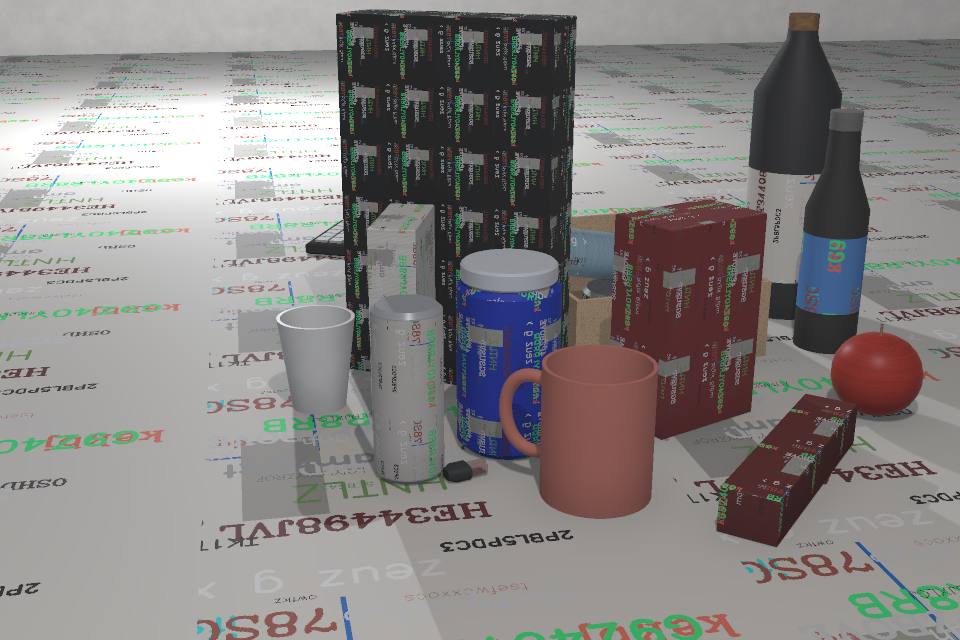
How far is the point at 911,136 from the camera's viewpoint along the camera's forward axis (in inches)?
91.47

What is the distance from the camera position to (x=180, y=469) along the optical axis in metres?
0.891

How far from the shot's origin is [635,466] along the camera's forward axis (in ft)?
2.667

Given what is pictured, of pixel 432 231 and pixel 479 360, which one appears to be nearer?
pixel 479 360

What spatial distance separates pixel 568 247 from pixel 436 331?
0.233 metres

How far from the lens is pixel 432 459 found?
2.836 ft

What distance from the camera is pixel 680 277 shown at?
2.969 feet

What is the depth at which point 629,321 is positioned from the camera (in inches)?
37.35

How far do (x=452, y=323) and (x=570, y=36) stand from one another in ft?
0.878

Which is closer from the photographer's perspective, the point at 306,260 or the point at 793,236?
the point at 793,236

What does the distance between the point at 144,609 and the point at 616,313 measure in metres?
0.443

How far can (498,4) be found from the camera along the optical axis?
399.5cm

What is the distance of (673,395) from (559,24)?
1.020ft

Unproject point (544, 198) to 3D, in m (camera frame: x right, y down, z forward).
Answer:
(0.054, -0.101, 0.969)

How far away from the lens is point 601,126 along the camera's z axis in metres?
2.432

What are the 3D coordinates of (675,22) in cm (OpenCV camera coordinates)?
(69.3, -105.5, 413.8)

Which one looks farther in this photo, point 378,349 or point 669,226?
point 669,226
